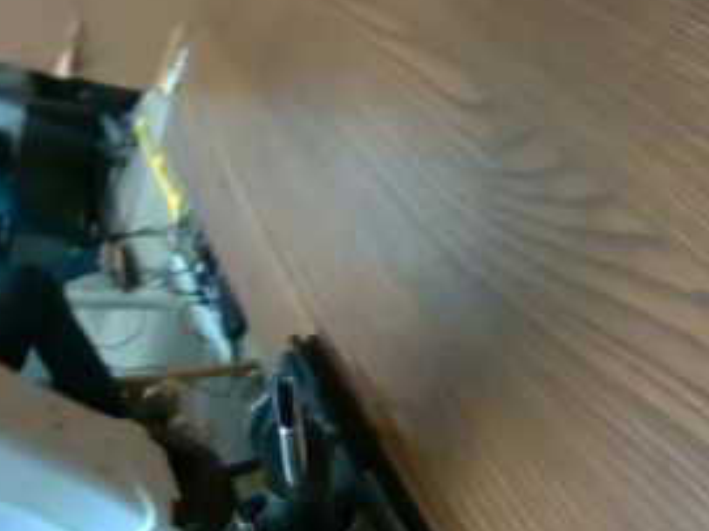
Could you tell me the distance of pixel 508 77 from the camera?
0.432 meters

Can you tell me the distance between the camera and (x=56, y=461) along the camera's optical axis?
322mm

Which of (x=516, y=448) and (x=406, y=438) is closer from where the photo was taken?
(x=516, y=448)

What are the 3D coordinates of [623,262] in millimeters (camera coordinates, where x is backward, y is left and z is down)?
(-360, -113, -1)

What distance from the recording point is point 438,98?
0.480 metres

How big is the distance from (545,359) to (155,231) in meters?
2.740

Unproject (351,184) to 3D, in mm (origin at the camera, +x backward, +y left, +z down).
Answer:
(-549, 2, -52)

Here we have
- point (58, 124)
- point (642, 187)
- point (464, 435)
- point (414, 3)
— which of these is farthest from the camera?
point (58, 124)

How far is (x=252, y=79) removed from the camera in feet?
2.289

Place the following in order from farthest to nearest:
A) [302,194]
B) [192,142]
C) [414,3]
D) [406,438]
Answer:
[192,142]
[302,194]
[414,3]
[406,438]

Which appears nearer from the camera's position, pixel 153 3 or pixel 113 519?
pixel 113 519

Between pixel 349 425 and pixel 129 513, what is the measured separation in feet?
0.609

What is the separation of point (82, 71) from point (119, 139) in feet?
8.660

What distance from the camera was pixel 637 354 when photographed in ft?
1.146

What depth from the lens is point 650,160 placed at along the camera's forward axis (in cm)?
35.3

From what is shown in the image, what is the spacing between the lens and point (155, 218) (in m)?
3.042

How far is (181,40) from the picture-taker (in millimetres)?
838

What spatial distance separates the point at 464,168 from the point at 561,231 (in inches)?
3.15

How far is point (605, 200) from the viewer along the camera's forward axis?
14.63 inches

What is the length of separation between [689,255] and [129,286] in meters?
2.904

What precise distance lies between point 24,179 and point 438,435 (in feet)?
9.886

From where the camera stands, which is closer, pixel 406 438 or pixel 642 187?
pixel 642 187

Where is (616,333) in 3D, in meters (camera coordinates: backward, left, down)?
(-0.359, -0.109, 0.028)
